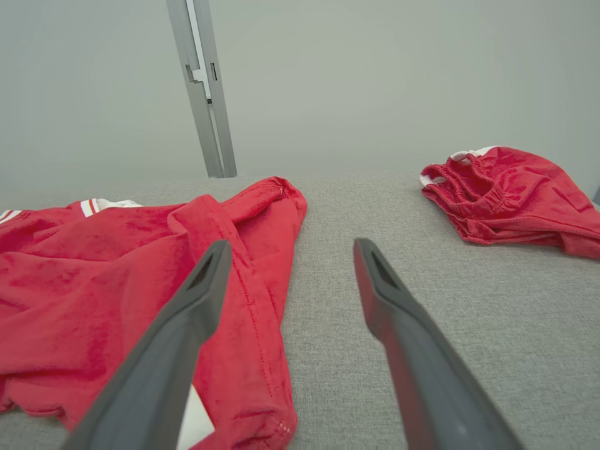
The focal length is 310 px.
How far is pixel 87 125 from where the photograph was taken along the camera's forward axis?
720 millimetres

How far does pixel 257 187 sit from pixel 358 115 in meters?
0.46

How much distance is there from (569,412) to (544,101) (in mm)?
766

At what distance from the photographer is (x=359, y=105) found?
0.71 m

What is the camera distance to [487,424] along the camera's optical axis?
0.05 meters

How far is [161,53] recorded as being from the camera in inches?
25.11

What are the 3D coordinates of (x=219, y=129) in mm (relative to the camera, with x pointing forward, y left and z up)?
(732, 194, 233)

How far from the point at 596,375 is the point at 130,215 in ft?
1.20

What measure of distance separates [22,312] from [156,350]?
0.22 meters

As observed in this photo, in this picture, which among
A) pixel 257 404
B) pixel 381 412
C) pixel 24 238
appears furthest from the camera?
pixel 24 238

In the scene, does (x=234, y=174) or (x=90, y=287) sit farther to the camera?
(x=234, y=174)

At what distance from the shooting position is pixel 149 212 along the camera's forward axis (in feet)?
0.94

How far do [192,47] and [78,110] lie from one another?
0.33 metres

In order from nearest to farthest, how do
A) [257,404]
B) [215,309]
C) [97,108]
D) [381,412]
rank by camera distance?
[215,309] → [257,404] → [381,412] → [97,108]

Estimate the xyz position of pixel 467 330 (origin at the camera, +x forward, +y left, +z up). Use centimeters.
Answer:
(22.1, -11.7, -7.4)

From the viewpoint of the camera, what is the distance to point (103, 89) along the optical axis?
2.216 ft

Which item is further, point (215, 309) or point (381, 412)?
point (381, 412)

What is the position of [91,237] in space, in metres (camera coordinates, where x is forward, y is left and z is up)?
(0.265, 0.189, -0.012)

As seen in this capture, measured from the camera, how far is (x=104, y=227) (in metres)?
0.27

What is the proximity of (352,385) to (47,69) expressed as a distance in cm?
88.7

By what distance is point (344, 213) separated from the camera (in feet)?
1.16

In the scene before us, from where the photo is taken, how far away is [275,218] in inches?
12.68

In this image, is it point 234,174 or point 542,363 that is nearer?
point 542,363
